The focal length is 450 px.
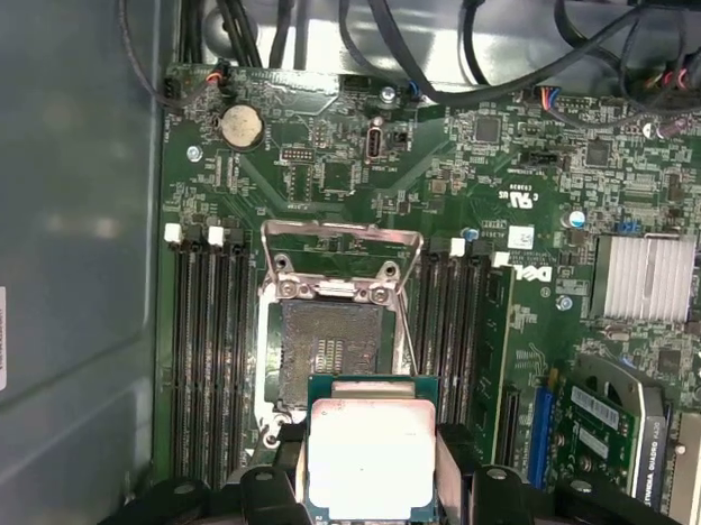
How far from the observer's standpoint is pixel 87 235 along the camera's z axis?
6.52 inches

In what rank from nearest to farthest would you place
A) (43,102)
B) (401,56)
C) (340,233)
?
(43,102) < (401,56) < (340,233)

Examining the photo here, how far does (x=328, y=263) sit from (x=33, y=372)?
0.13 meters

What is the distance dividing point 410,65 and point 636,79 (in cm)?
13.2

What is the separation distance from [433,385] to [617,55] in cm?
19.7

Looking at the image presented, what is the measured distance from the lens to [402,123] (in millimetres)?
225

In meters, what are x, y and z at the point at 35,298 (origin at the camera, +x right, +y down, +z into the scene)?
(-0.100, 0.012, 0.138)

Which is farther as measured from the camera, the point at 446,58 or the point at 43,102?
the point at 446,58

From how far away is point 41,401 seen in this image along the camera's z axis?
0.14 m

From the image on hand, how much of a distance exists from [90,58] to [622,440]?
0.806ft

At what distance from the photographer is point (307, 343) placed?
0.748 feet

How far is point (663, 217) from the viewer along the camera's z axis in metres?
0.23

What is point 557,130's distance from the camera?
22.7cm

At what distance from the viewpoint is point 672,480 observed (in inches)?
9.49

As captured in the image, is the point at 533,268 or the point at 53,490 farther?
the point at 533,268

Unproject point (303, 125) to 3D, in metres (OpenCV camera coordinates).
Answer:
(-0.023, -0.069, 0.224)

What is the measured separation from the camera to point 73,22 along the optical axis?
148 millimetres

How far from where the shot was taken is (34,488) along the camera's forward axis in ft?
0.47

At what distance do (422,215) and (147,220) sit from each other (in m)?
0.14

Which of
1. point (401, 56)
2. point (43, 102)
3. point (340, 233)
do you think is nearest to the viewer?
point (43, 102)

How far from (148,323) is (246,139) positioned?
4.11 inches

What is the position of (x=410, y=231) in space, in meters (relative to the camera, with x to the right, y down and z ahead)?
(0.031, -0.016, 0.228)

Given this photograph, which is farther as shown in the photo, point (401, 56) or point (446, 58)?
point (446, 58)
